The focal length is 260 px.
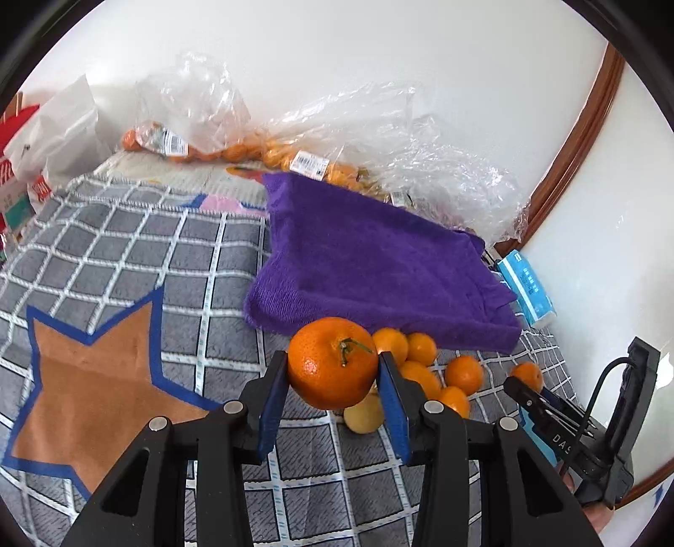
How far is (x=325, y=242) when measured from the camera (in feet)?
0.918

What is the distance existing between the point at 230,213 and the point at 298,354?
20.5 cm

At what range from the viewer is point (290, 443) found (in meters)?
0.133

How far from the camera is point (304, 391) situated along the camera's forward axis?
0.103 meters

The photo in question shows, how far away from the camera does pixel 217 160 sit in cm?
32.0

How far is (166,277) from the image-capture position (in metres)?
0.173

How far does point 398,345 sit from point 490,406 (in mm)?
144

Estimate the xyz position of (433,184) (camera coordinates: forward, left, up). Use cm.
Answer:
(38.9, -17.1, 18.4)

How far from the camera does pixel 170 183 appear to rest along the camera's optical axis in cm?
24.7

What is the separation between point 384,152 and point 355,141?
57 millimetres

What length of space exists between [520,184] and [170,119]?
789 mm

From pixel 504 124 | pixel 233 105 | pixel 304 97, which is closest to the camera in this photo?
pixel 233 105

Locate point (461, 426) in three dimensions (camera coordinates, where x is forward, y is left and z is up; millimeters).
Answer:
(64, -39, -41)

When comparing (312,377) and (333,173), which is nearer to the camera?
(312,377)

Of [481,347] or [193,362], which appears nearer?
[193,362]

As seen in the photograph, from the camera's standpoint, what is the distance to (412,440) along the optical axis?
0.066 metres

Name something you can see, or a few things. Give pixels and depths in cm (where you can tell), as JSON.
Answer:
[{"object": "grey checked cloth", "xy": [127, 261], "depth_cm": 16.3}, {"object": "green stem", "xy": [345, 348], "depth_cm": 10.4}, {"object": "white bag", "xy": [59, 126]}]

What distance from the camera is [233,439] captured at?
6.4cm
